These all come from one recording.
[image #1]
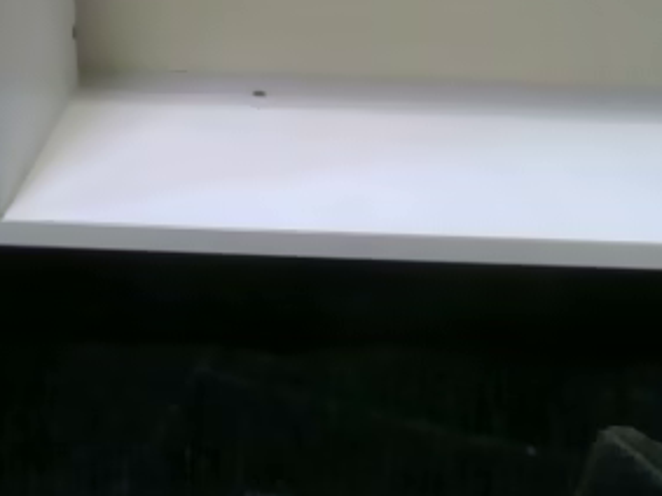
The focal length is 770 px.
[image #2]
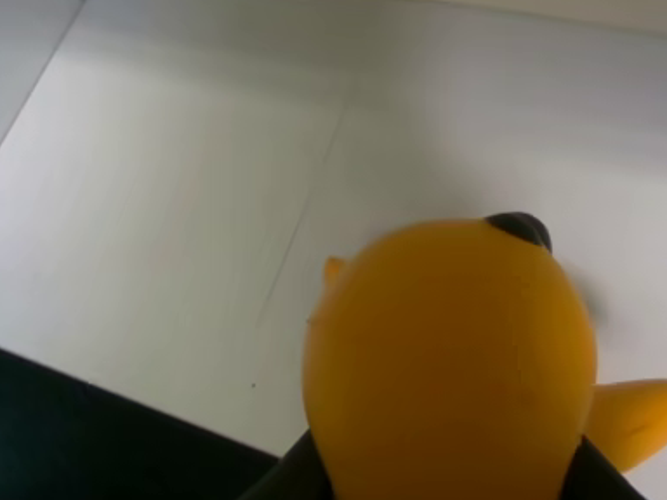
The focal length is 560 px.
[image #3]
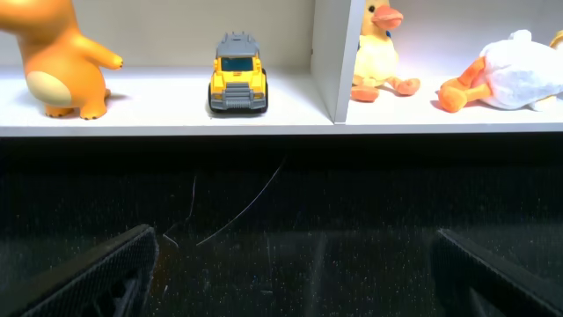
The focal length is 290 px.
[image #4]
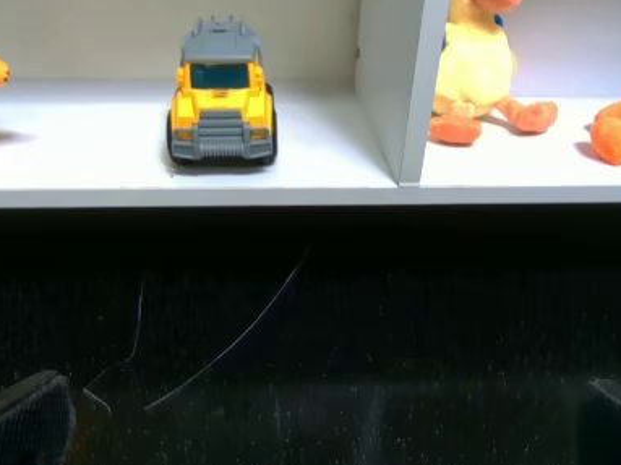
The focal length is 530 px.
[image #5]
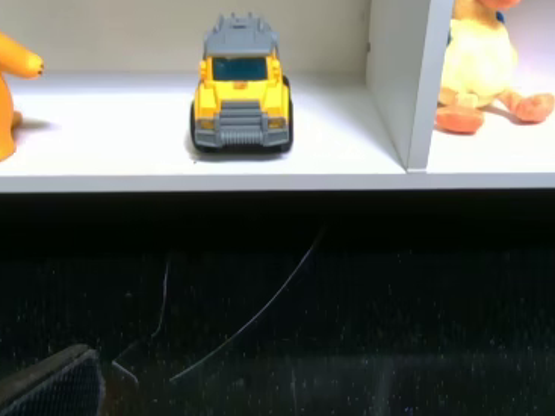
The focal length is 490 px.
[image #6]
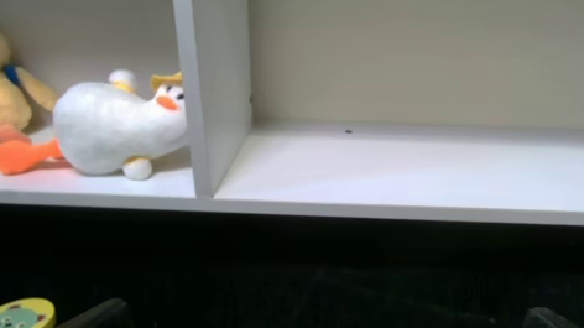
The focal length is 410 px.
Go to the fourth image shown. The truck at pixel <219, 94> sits 0.281m from the camera.
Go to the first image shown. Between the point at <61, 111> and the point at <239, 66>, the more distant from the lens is the point at <239, 66>.
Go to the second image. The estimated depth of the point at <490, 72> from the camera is 0.221m.
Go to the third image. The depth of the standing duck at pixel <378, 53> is 0.336m.
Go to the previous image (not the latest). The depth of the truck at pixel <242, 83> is 0.286m.
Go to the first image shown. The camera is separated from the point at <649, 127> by 0.451m.
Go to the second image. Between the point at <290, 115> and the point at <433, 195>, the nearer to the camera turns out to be the point at <433, 195>.
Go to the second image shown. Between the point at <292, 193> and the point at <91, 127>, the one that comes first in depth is the point at <292, 193>.
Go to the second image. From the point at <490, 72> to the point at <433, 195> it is 0.058m.
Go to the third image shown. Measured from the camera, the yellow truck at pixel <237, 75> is 0.280m away.
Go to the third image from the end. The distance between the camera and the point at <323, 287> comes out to 0.375m.
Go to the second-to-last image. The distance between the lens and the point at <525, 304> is 0.330m.
